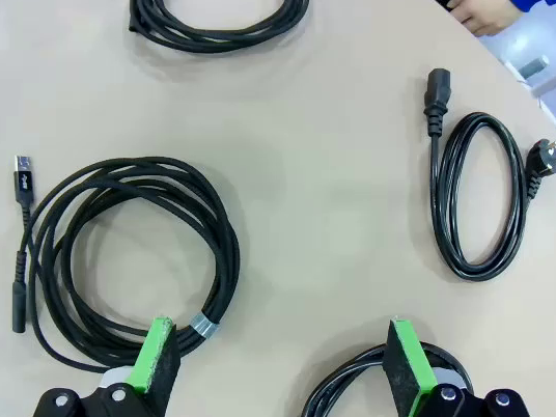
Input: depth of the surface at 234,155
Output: about 25.9 cm
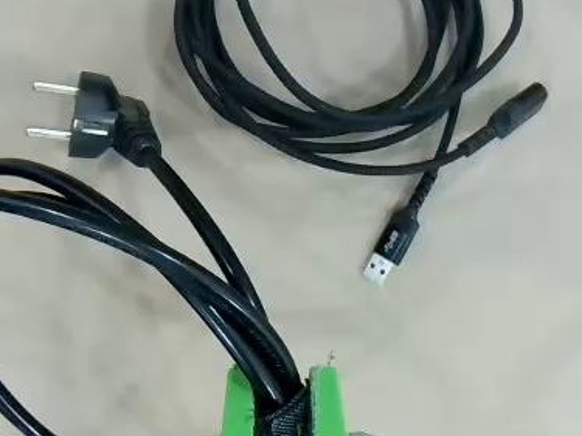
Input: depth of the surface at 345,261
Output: about 25.7 cm
